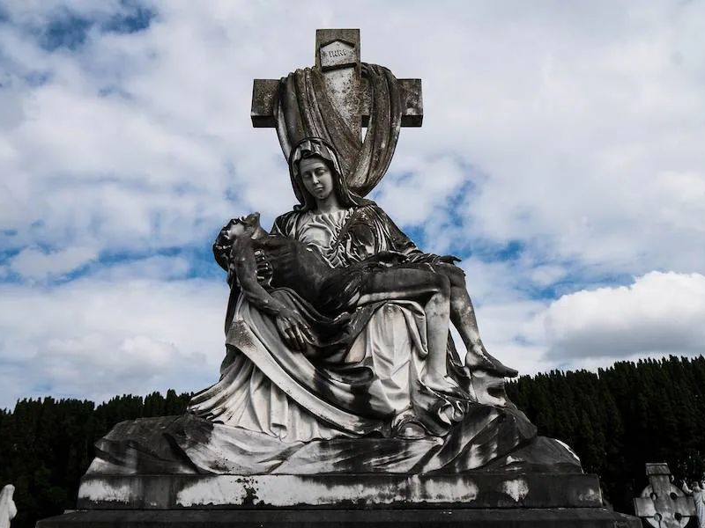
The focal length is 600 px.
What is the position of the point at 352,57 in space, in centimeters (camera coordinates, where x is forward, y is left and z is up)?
(638, 1, 219)

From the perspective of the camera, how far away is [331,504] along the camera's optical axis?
10.5 feet

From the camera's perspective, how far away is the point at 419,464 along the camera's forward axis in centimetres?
334

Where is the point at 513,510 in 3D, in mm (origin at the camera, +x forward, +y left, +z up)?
(3169, -846, -1300)

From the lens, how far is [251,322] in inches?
160

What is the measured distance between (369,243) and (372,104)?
193cm

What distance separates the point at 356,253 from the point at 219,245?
3.64 ft

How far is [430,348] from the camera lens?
4064 millimetres

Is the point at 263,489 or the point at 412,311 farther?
the point at 412,311

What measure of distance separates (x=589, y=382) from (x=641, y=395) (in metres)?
1.86

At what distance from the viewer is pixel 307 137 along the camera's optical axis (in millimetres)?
5147

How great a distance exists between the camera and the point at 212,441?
3.52 meters

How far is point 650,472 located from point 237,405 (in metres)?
11.4

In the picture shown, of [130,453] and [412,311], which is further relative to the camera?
[412,311]

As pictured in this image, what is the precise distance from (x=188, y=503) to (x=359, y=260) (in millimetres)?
2269

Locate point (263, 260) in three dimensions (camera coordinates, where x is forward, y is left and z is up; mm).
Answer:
(4471, 659, 30)

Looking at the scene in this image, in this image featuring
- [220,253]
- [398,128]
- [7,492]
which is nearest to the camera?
[220,253]

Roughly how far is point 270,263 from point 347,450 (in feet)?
5.27

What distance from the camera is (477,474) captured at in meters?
3.28

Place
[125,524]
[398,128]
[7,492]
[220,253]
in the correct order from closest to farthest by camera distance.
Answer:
[125,524] → [220,253] → [398,128] → [7,492]

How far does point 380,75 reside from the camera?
20.6 feet

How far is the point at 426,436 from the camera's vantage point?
3509mm

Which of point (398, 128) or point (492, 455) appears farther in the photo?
point (398, 128)
